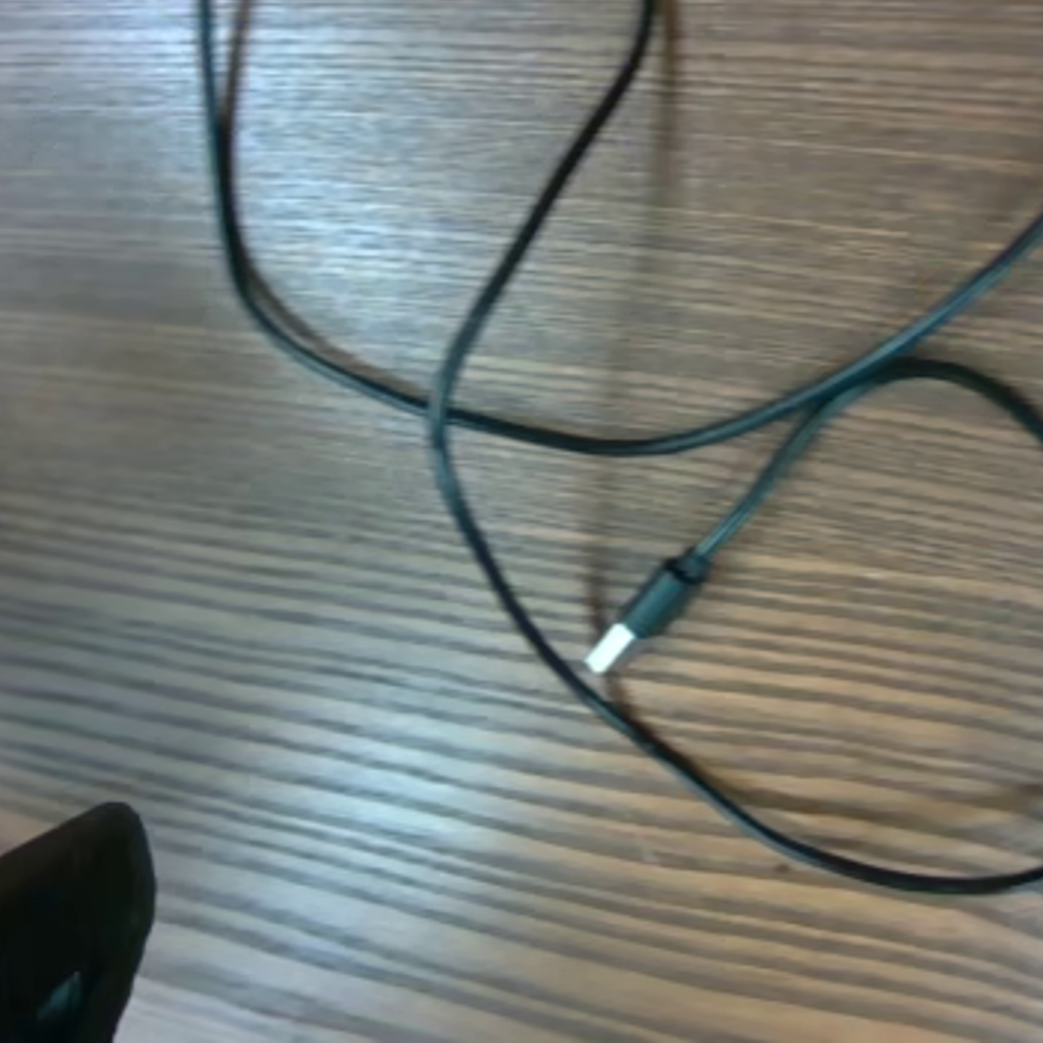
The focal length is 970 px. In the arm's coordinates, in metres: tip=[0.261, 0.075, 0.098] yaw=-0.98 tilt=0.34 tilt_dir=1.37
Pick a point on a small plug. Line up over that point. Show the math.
Small plug: pixel (667, 595)
Going straight down, the gripper lands at: (752, 579)
Offset right in the picture: about -0.016 m
Offset up in the picture: about -0.002 m
Picture right, in the arm's axes = (cos(yaw), sin(yaw)) = (cos(-0.98), sin(-0.98)) = (0.557, -0.830)
Picture up, in the arm's axes = (-sin(yaw), cos(yaw)) = (0.830, 0.557)
Move = offset right * picture right + offset up * picture up = -0.016 * (0.557, -0.830) + (-0.002) * (0.830, 0.557) = (-0.011, 0.012) m
New position = tip + move = (0.261, 0.075) + (-0.011, 0.012) = (0.250, 0.087) m
Distance to move = sqrt((-0.011)^2 + 0.012^2) = 0.016 m
Lined up to begin with (within 0.02 m)? 0.016 < 0.02, so yes
